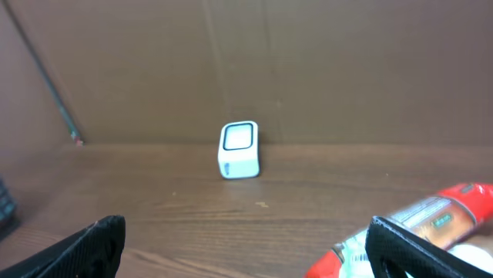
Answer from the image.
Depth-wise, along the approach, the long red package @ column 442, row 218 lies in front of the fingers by 17.6 cm.
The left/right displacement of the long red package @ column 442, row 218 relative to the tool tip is 25.3 cm to the right.
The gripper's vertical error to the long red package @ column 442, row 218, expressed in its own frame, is 15.5 cm down.
